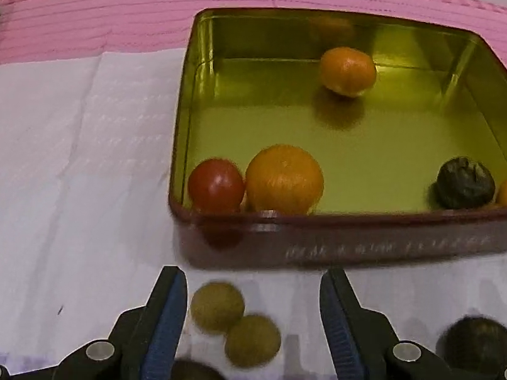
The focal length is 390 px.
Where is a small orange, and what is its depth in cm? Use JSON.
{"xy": [346, 71], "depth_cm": 25.5}
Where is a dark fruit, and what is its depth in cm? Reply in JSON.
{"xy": [465, 182], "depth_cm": 20.9}
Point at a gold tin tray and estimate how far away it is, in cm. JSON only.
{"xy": [381, 220], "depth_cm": 16.2}
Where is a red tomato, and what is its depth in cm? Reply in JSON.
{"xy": [216, 185], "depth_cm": 19.7}
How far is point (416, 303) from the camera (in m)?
0.187
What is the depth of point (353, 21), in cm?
27.2
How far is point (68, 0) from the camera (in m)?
0.369
